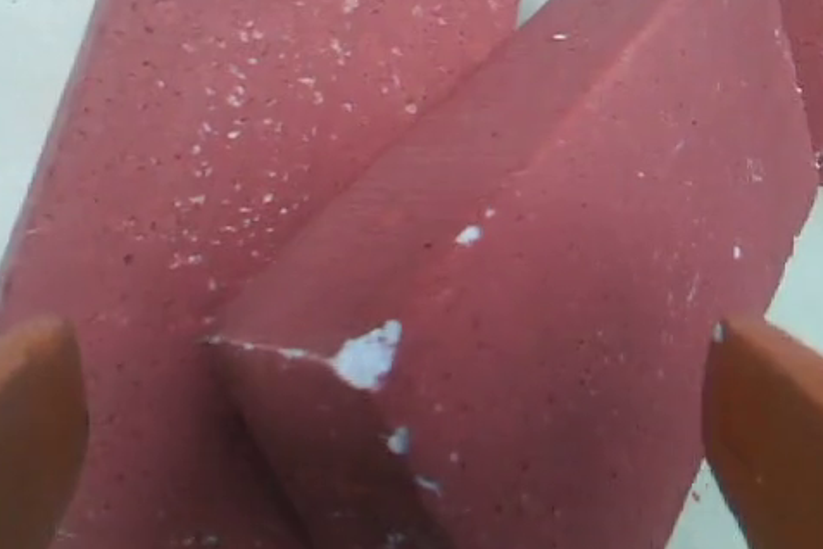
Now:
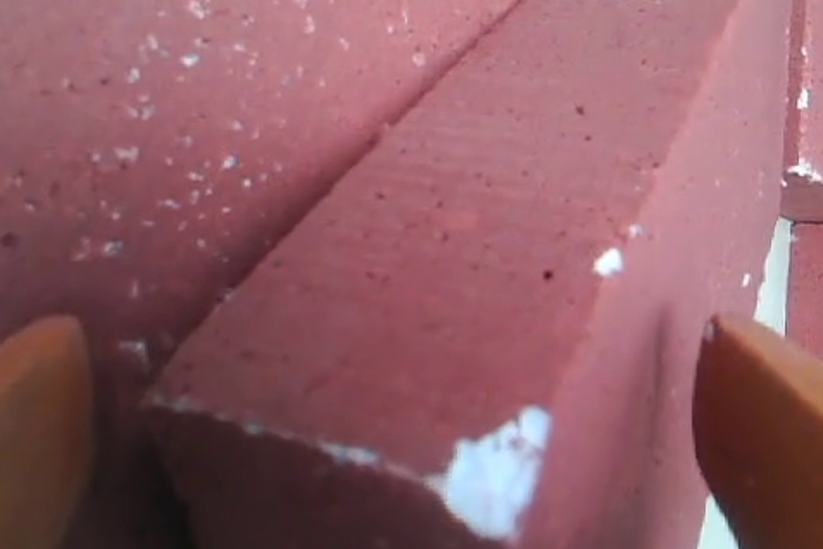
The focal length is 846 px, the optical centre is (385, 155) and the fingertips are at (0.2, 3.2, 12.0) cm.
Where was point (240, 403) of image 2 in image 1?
[244, 333]
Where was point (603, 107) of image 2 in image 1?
[510, 130]
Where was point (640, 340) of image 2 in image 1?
[522, 289]
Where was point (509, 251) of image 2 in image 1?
[412, 234]
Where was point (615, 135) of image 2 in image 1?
[508, 149]
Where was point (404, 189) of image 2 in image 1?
[364, 203]
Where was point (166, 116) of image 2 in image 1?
[221, 172]
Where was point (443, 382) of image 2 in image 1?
[349, 312]
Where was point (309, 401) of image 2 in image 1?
[278, 329]
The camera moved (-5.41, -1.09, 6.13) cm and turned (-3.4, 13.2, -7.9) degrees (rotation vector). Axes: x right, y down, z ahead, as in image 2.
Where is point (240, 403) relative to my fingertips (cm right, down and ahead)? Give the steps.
Match in image 1: (244, 333)
Lens distortion: small
With the camera's turn undone = (244, 333) rotated by (3.4, -13.2, 7.9) degrees = (13, 256)
Shift in x = 13 - 240 = -227 px
Pixels from centre = 13 - 385 = -372 px
Depth = (focal length * move right - pixels from centre * move ahead) / shift = (846 * (-5.41) - (-372) * 6.13) / (-227) = (-4576.86 - (-2280.36)) / (-227) = -2296.5 / (-227) = 10.1 cm
Right of the camera = (x - centre x) * depth / focal length = (240 - 385) * 10.1 / 846 = -1.7 cm
Down from the camera = (y - centre y) * depth / focal length = (403 - 155) * 10.1 / 846 = 3.0 cm
Offset = (right, down, depth) - fingertips = (-1.7, 3.0, 10.1) - (0.2, 3.2, 12.0) = (-1.9, -0.2, -1.9) cm
Between the fingers? yes
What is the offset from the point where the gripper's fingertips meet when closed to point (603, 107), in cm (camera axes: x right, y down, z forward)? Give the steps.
Match in image 1: (510, 130)
Lens distortion: small
With the camera's turn undone = (510, 130) rotated by (3.4, -13.2, 7.9) degrees = (320, 84)
Shift in x = 320 - 603 = -283 px
Pixels from centre = 320 - 385 = -65 px
Depth = (focal length * move right - pixels from centre * move ahead) / shift = (846 * (-5.41) - (-65) * 6.13) / (-283) = (-4576.86 - (-398.45)) / (-283) = -4178.41 / (-283) = 14.8 cm
Right of the camera = (x - centre x) * depth / focal length = (603 - 385) * 14.8 / 846 = 3.8 cm
Down from the camera = (y - centre y) * depth / focal length = (107 - 155) * 14.8 / 846 = -0.8 cm
Offset = (right, down, depth) - fingertips = (3.8, -0.8, 14.8) - (0.2, 3.2, 12.0) = (3.6, -4.0, 2.8) cm
Between the fingers? no
